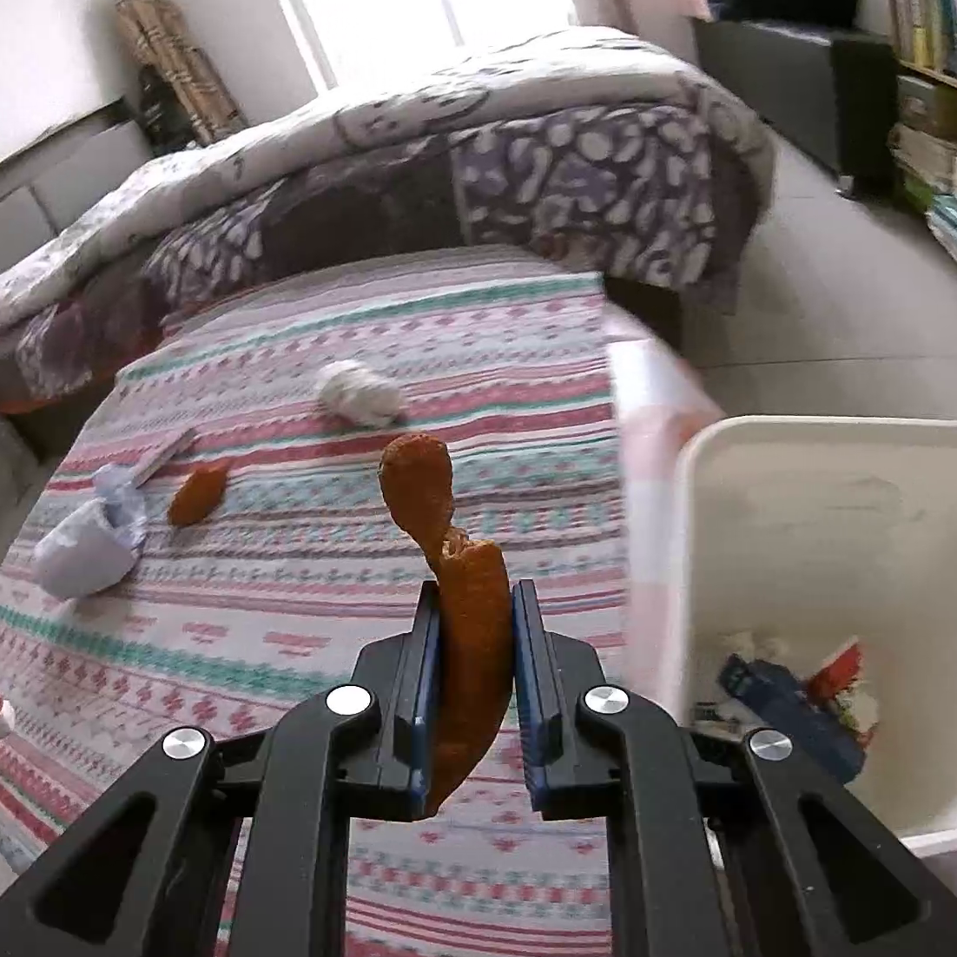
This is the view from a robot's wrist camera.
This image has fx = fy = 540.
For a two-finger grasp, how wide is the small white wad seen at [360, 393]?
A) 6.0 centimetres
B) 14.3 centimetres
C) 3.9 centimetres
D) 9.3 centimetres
C) 3.9 centimetres
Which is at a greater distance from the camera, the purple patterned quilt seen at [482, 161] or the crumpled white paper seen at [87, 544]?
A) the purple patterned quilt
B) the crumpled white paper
A) the purple patterned quilt
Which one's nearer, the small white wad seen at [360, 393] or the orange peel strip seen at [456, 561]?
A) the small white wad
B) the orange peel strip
B) the orange peel strip
